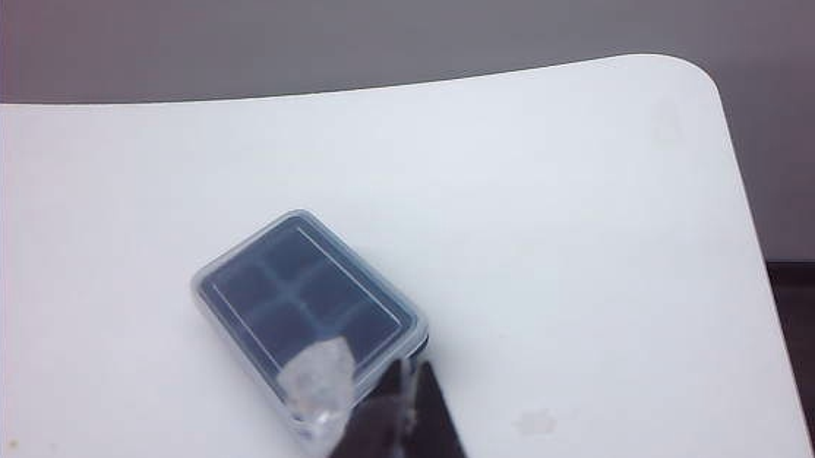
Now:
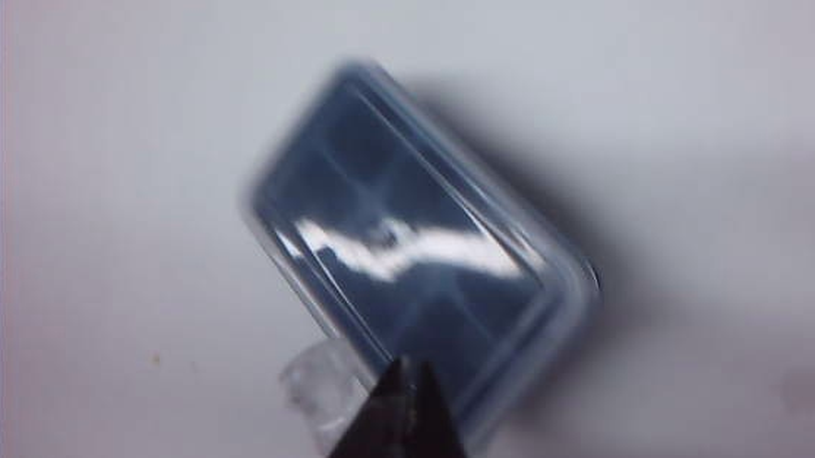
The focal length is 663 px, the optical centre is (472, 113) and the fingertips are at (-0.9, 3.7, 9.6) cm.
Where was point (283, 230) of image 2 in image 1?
[218, 307]
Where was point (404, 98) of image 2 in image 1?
[331, 230]
